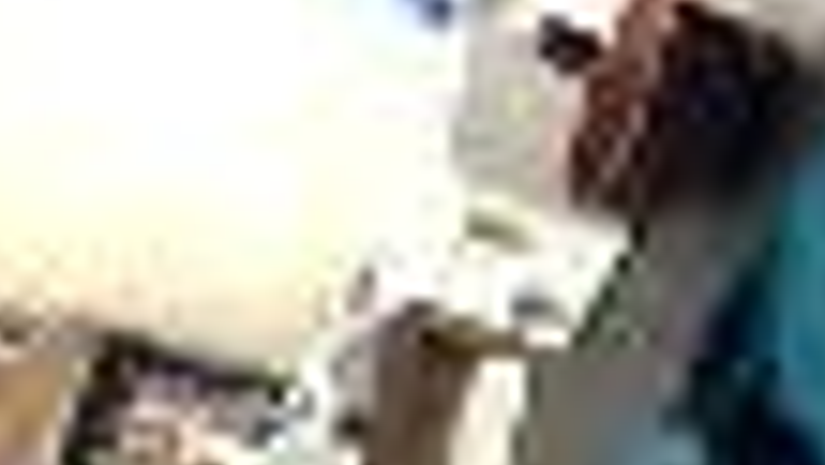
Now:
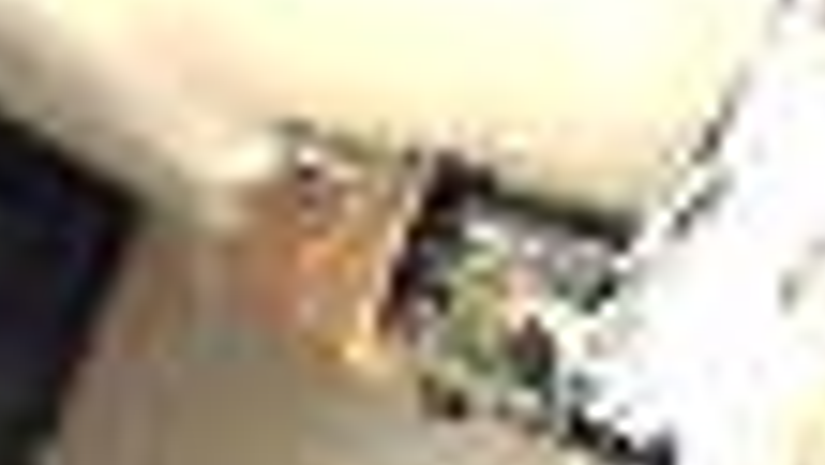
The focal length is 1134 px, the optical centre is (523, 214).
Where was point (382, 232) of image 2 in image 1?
[52, 400]
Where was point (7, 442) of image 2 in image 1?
out of view
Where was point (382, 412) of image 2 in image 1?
out of view
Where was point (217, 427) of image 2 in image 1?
out of view
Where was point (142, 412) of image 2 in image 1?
out of view
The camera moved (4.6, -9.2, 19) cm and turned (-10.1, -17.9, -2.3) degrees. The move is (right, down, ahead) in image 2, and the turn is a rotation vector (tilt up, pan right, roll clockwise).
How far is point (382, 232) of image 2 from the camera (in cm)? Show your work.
Same point in image 1: (52, 400)
Lens distortion: too large to triangulate
Depth ≈ 267.2 cm
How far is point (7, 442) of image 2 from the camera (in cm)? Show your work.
Same point in image 1: out of view, so can't triangulate
Depth ≈ 588.6 cm
